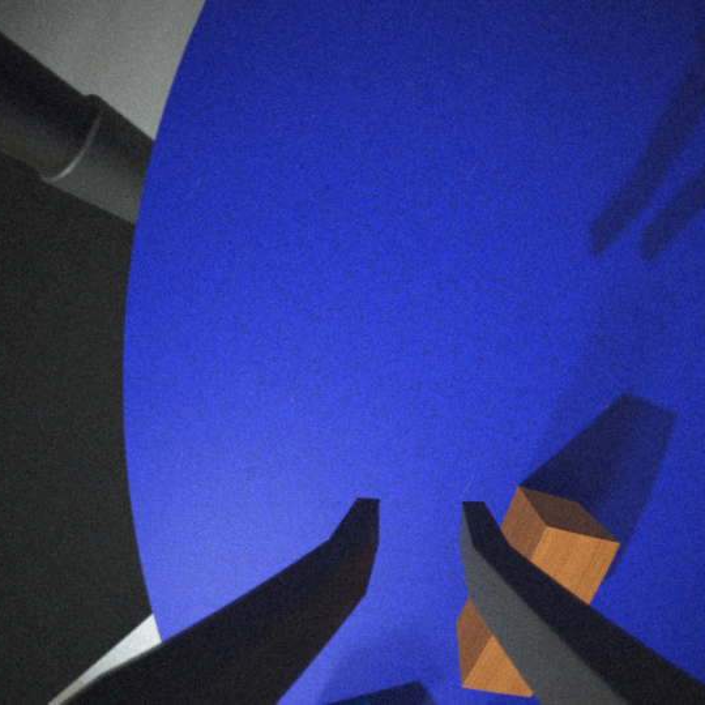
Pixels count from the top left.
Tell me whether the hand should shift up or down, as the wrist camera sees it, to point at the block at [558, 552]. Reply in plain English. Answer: Shift down, then it points at the block at [558, 552].
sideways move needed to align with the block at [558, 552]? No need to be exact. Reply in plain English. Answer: Maybe 6 cm to the right.
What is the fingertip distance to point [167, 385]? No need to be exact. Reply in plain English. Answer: approx 21 cm
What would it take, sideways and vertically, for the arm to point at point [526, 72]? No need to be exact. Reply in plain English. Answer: The offset is 7 cm to the right and 25 cm up.
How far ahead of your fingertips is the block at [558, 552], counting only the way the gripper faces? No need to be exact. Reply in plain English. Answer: About 5 cm along the axis.
